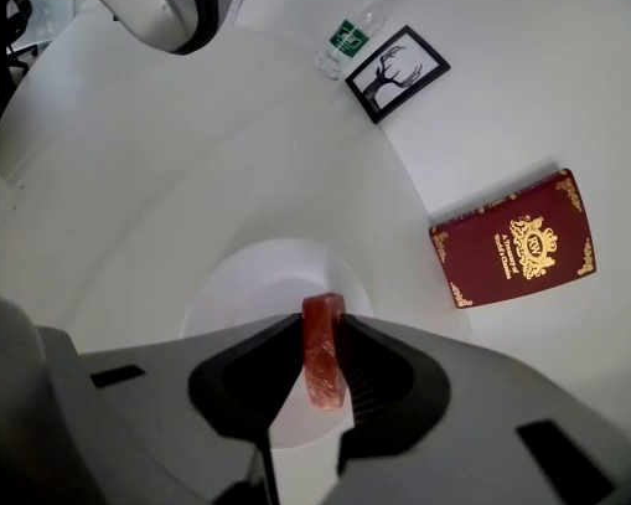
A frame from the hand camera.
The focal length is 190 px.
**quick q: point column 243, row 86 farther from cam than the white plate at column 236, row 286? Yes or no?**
yes

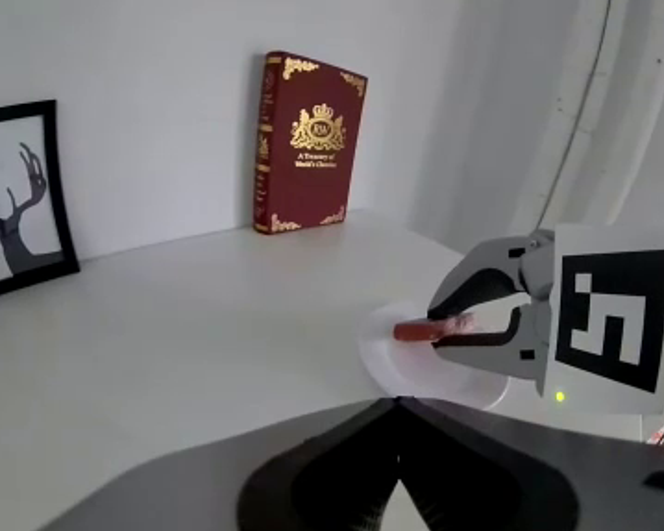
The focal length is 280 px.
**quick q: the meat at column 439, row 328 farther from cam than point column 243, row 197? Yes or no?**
no

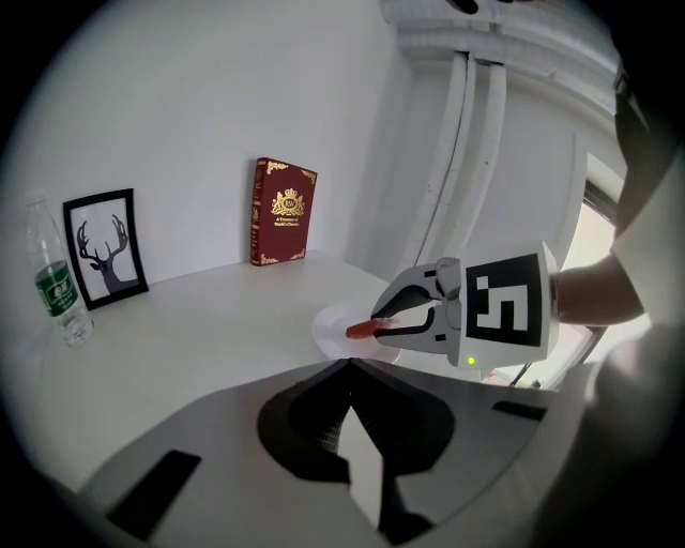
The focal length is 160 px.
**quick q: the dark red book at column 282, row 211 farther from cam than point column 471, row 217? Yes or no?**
no

